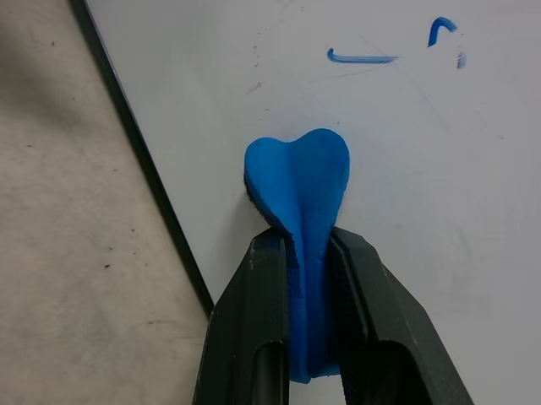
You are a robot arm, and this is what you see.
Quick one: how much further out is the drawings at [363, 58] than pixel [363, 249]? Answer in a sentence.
The difference in camera distance, the drawings at [363, 58] minus pixel [363, 249], is 36 mm.
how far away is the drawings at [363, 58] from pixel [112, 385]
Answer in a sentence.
A straight line from pixel [112, 385] to the drawings at [363, 58] would be 135 mm long.
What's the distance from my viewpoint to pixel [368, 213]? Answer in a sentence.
Pixel [368, 213] has a depth from the camera of 114 mm.
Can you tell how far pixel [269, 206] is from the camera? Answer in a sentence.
Measured from the camera, pixel [269, 206] is 93 mm away.
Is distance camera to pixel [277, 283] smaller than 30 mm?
no
